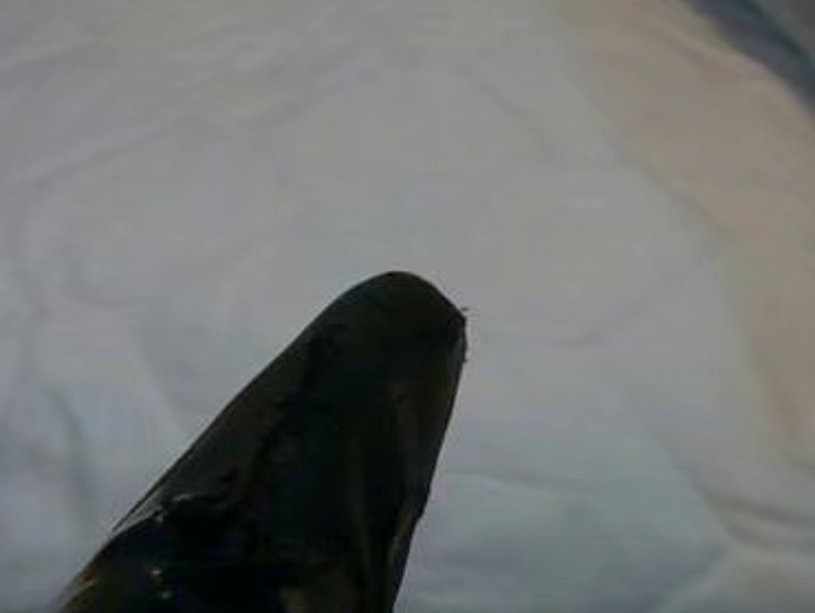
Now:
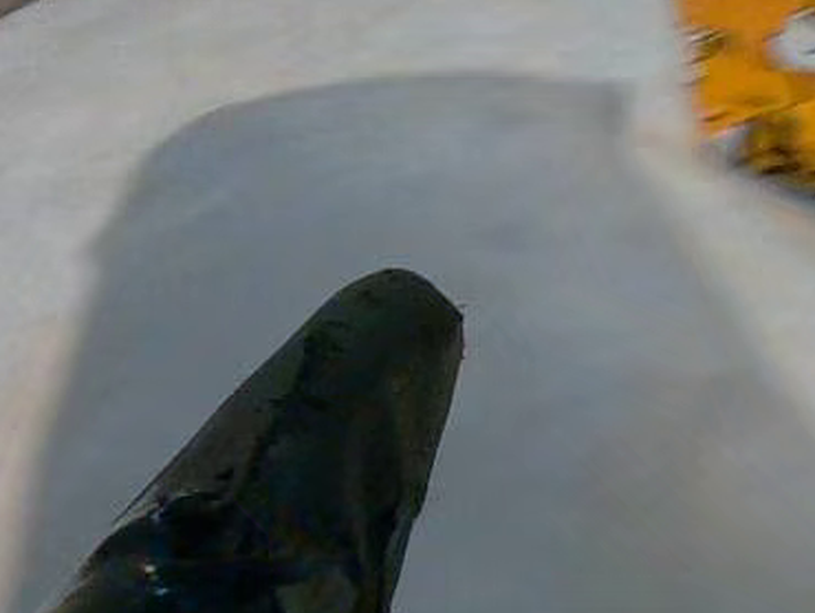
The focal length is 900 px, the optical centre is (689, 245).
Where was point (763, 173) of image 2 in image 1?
out of view
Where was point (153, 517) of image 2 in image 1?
on the gripper
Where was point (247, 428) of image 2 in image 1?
on the gripper
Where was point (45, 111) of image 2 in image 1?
out of view
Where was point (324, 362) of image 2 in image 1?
on the gripper
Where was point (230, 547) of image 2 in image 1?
on the gripper
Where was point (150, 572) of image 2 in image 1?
on the gripper
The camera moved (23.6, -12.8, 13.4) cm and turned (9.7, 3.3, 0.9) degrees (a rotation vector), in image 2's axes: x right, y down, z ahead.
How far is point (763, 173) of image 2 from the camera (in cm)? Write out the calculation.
Same point in image 1: out of view, so can't triangulate
Depth by eye ~ 55.6 cm
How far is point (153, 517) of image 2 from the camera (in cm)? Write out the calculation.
Same point in image 1: it moves with the camera, so can't triangulate
Depth by eye ~ 6.0 cm
